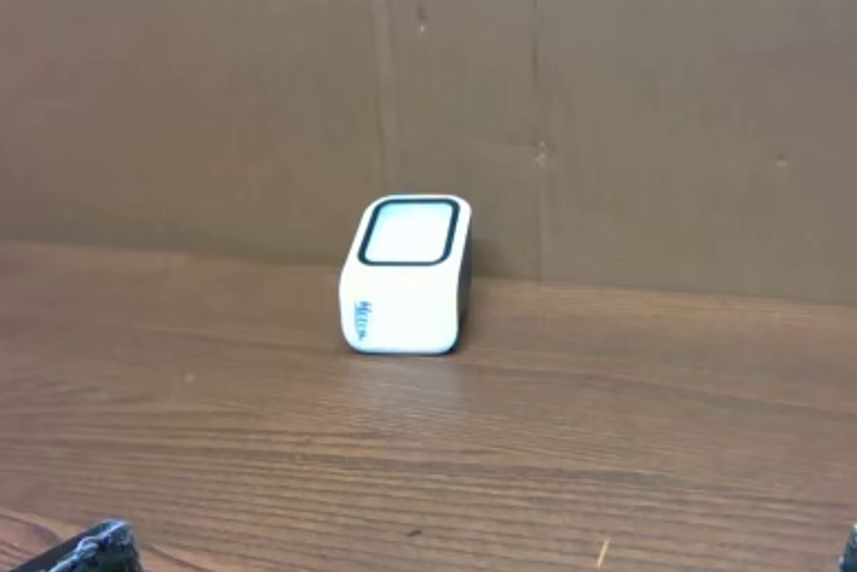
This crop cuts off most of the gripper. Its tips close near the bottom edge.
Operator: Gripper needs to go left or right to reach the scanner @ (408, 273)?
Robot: left
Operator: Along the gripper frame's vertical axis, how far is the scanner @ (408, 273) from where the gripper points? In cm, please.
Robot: 13.2 down
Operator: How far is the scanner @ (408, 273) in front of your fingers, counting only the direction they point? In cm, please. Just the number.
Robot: 41.6
